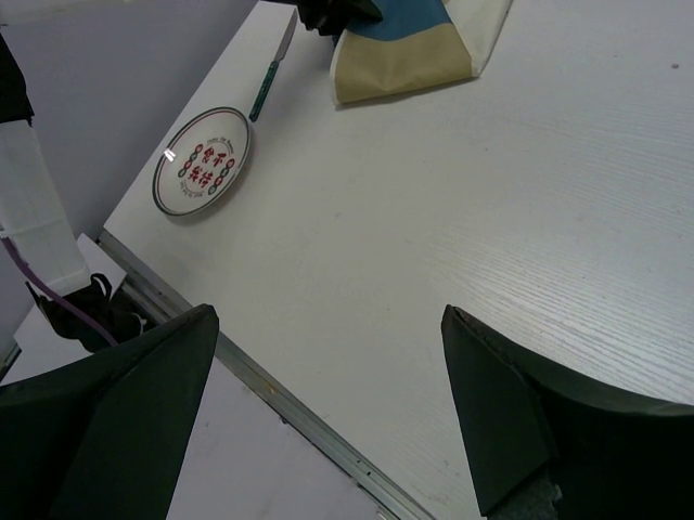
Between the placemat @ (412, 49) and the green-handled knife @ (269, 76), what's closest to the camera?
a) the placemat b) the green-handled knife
a
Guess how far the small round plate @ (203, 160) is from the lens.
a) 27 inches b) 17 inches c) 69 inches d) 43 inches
a
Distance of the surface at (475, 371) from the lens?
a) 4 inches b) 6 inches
a
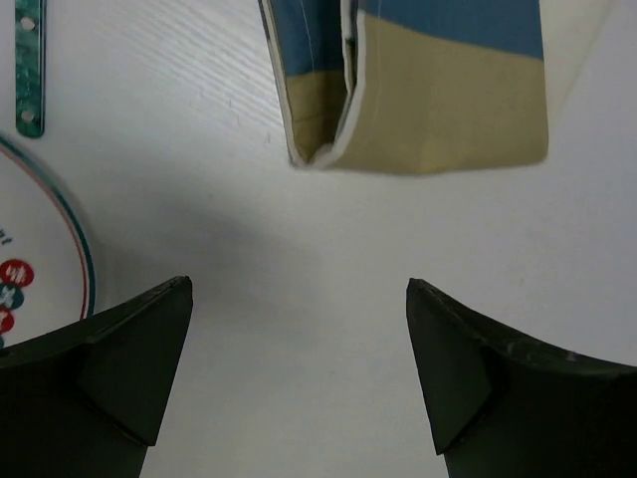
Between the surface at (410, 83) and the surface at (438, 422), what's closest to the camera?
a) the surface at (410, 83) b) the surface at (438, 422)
b
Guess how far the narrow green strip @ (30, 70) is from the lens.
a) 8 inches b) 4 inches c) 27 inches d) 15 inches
a
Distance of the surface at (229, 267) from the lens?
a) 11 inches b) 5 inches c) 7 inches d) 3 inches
a
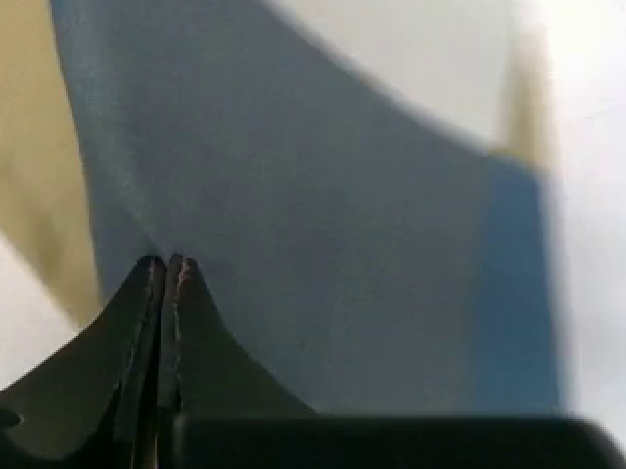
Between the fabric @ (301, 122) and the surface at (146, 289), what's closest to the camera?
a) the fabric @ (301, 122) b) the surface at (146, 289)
b
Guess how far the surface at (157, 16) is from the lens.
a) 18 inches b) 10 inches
b
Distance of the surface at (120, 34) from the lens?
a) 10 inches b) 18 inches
a
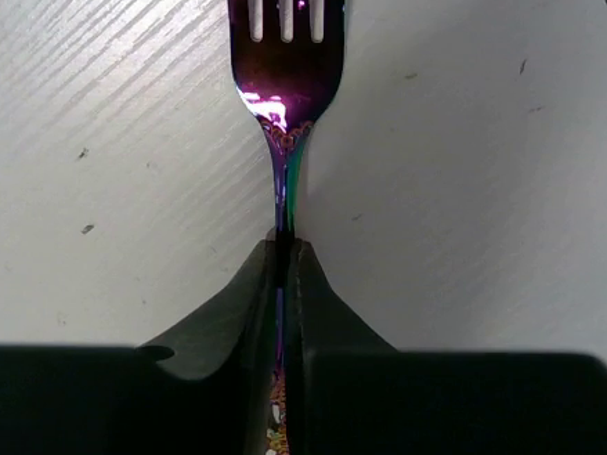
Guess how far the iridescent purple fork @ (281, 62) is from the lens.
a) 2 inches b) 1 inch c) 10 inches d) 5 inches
d
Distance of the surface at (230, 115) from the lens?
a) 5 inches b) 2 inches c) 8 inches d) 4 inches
a
